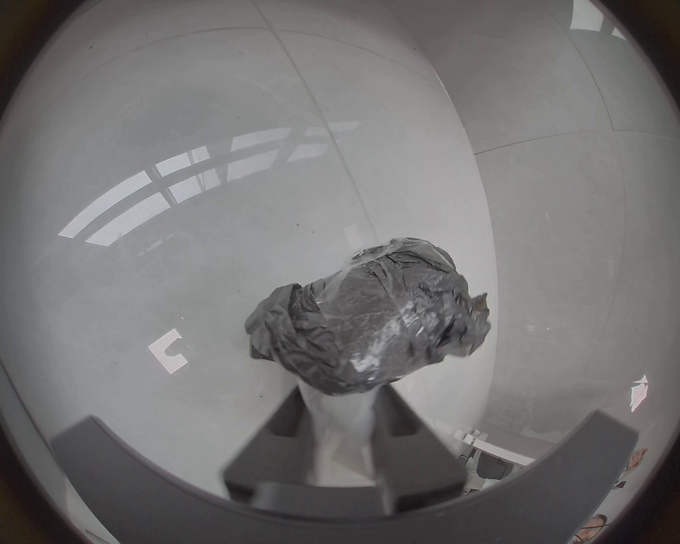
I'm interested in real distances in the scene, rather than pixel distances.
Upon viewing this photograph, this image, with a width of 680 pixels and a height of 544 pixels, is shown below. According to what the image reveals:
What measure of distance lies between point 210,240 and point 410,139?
9.54 inches

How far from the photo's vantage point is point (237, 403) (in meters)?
0.096

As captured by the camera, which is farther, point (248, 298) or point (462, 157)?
point (462, 157)

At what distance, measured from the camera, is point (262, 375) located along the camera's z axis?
4.19 inches

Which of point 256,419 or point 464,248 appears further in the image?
point 464,248

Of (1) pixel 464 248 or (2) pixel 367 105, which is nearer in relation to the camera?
(2) pixel 367 105

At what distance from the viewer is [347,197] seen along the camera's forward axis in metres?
0.138

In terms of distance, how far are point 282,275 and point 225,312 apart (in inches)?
1.61

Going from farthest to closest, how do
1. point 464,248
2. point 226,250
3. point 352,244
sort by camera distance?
point 464,248
point 352,244
point 226,250

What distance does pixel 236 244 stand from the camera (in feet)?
0.313

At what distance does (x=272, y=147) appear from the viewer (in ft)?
0.337

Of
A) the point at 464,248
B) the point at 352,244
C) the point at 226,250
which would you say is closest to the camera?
the point at 226,250

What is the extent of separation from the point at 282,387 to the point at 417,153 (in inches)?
11.22

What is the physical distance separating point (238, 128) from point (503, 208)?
0.585 metres

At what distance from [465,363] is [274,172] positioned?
472 mm

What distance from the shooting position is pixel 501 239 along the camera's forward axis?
1.343ft

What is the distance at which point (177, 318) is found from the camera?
0.078 meters

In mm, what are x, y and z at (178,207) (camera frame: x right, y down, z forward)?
(-86, -35, 75)

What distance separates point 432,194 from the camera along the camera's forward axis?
0.213 metres

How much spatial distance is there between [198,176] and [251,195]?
3.3 centimetres

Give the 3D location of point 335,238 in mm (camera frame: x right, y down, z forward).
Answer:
(-2, -25, 133)

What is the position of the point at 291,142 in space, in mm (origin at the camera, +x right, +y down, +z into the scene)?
(-33, -90, 109)

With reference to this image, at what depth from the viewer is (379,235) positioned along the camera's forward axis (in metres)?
0.158
